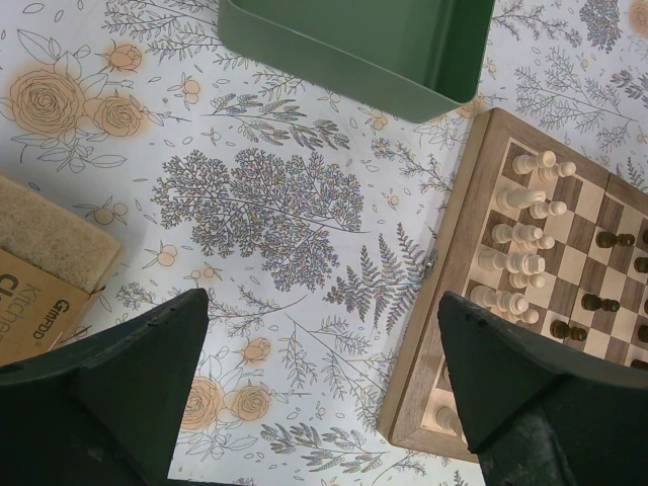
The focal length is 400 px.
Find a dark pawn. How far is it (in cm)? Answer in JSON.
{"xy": [605, 240], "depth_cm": 36.6}
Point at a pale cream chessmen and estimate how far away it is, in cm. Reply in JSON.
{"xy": [524, 164], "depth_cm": 32.9}
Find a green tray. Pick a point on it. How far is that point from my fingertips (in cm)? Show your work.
Where the fingertips would meet: at (320, 298), depth ≈ 14.9 cm
Green tray: at (406, 58), depth ≈ 32.4 cm
Forward = object depth - fingertip depth = 32.4 - 14.9 = 17.5 cm
Right of the fingertips ≈ 6.9 cm
Down from the fingertips ≈ -17.5 cm
Total distance = sqrt(forward^2 + right^2 + down^2) = sqrt(17.5^2 + 6.9^2 + (-17.5)^2) = 25.7 cm
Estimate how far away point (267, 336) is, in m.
0.293
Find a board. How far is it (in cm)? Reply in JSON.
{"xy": [601, 201], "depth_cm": 36.8}
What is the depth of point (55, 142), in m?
0.246
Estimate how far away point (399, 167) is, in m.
0.326
